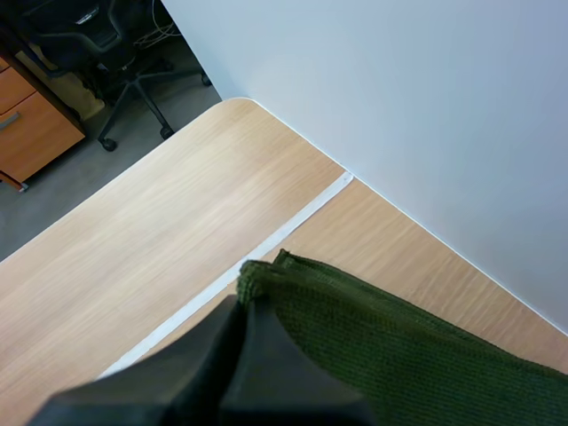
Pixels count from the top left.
Query: In three-dimensional space, how far apart are pixel x=350, y=228 and pixel x=106, y=297?
1. 0.23 m
2. 0.51 m
Result: 1.
Query: In three-dimensional space, how far apart are pixel x=46, y=245 and pixel x=177, y=153?
1. 0.18 m
2. 0.54 m
3. 0.31 m
Result: 1.
Query: In three-dimensional space, how far apart are pixel x=212, y=51 and pixel x=472, y=264?
1. 0.36 m
2. 1.53 m
3. 0.75 m
Result: 1.
Query: i need the depth for pixel x=81, y=233
1. 0.38 m
2. 0.20 m
Result: 1.
Query: What's the depth of pixel x=177, y=153 in this frame?
1. 0.75 m
2. 0.40 m
3. 2.65 m
4. 1.41 m
Result: 2.
